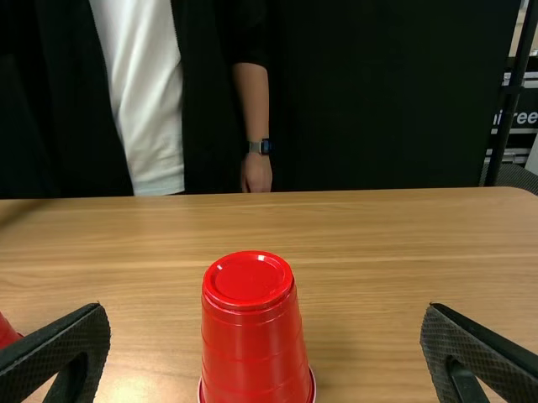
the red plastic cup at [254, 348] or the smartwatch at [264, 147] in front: the red plastic cup
